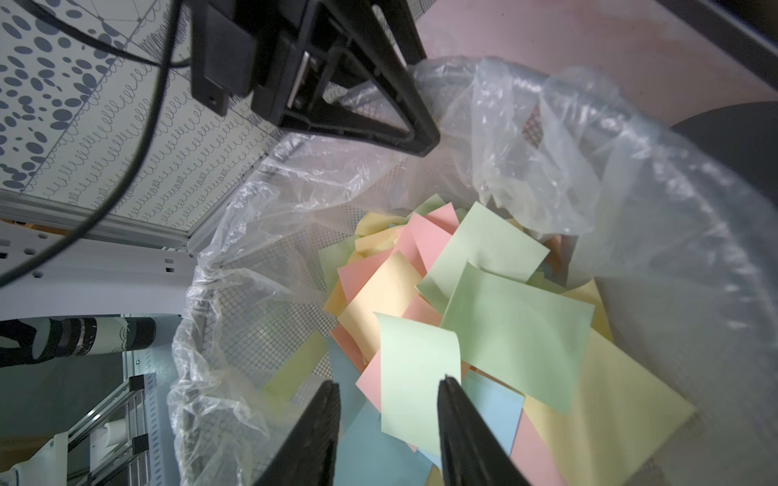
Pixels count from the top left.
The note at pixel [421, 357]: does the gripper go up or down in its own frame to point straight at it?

Down.

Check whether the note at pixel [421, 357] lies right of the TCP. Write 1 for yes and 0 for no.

1

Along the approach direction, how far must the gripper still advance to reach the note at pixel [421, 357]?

~0.046 m.

